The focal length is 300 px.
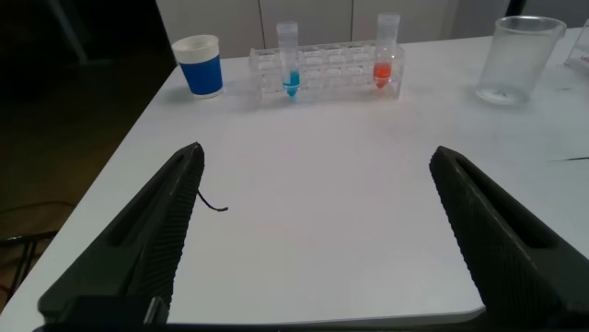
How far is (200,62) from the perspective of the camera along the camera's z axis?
1.609 ft

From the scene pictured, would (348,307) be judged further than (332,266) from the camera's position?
No

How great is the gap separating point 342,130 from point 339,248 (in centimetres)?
19.6

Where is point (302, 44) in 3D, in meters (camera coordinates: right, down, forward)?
(0.061, -0.555, 1.373)

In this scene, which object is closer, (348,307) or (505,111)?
(348,307)

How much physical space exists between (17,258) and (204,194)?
1.370 m

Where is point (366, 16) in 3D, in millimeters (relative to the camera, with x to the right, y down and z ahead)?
(332, -635, 1265)

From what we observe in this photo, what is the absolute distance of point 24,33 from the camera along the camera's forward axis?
8.607 feet

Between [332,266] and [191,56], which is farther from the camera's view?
[191,56]

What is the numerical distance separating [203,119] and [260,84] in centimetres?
10.9

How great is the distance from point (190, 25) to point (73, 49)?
8.783 feet

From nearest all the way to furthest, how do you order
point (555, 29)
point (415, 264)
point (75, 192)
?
point (415, 264) < point (555, 29) < point (75, 192)

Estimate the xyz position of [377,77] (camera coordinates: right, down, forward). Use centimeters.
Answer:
(14.1, -13.8, 47.2)

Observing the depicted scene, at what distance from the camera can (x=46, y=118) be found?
2.269m

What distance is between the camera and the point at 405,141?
0.397 meters

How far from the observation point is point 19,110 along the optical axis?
2421mm

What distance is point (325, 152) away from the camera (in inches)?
15.50

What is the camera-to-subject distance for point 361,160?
37.5 centimetres

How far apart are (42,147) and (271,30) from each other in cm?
175.6

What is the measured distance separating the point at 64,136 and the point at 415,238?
8.014 ft

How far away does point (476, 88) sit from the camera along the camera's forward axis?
490mm

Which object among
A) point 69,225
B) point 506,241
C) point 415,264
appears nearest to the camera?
point 506,241

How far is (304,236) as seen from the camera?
0.974 feet
